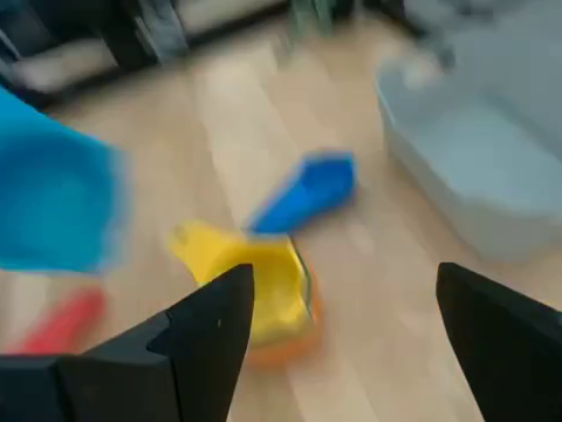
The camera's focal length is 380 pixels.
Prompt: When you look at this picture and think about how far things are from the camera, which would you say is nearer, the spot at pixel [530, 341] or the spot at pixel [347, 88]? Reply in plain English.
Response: In the depth comparison of the spot at pixel [530, 341] and the spot at pixel [347, 88], the closer one is the spot at pixel [530, 341].

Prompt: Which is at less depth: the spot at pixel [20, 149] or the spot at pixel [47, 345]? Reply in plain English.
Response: Between the spot at pixel [47, 345] and the spot at pixel [20, 149], the nearer to the camera turns out to be the spot at pixel [20, 149].

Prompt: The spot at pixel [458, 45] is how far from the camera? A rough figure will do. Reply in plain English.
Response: Measured from the camera, the spot at pixel [458, 45] is 35cm away.

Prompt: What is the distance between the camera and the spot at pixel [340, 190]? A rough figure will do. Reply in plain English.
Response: The spot at pixel [340, 190] lies at roughly 35cm from the camera.

